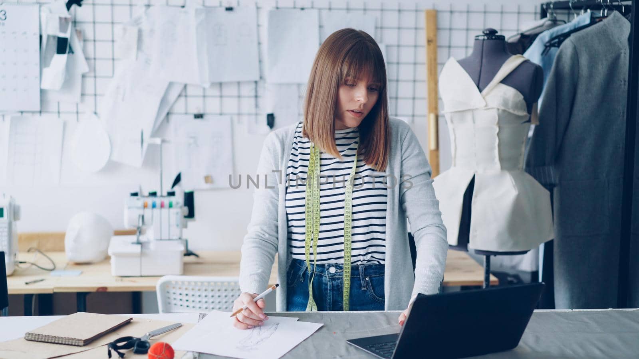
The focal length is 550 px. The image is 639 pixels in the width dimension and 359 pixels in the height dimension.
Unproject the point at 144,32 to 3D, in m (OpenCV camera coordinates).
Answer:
(-0.81, -0.68, 2.54)

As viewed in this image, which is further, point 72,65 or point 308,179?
point 72,65

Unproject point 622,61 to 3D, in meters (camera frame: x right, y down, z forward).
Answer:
(1.15, -0.45, 2.07)

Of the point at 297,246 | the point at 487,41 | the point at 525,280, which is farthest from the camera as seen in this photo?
the point at 525,280

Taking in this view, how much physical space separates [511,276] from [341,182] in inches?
55.5

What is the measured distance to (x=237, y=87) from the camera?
260 cm

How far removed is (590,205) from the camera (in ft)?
6.94

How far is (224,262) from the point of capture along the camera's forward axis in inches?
95.3

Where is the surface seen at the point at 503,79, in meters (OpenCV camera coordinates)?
(0.66, -0.36, 1.96)

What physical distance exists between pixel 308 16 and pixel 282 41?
169mm

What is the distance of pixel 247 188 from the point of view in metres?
2.68

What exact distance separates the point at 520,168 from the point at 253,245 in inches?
44.1

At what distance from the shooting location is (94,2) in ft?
8.23

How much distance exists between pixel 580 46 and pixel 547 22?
33 centimetres

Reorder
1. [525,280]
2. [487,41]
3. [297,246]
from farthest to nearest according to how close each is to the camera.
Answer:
[525,280] > [487,41] > [297,246]

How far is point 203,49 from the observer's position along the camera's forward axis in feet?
8.37

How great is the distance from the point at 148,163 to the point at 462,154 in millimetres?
1461

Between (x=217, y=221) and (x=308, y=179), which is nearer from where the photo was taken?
(x=308, y=179)

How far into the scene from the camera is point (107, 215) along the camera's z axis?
2.60 metres

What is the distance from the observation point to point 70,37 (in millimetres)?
2500

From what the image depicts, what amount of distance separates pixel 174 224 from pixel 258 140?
24.8 inches

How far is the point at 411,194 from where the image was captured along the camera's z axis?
144 centimetres
